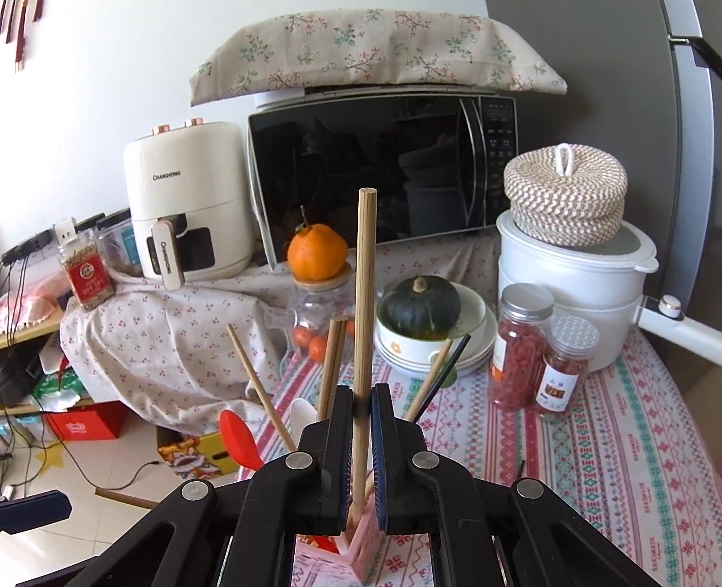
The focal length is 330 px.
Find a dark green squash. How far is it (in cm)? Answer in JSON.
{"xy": [422, 308], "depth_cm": 41.1}
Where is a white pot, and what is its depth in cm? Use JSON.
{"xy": [598, 284], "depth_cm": 30.6}
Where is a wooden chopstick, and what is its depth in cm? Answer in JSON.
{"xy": [247, 363], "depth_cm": 23.7}
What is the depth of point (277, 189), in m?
0.466
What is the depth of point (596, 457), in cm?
27.6
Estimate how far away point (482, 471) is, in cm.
30.1
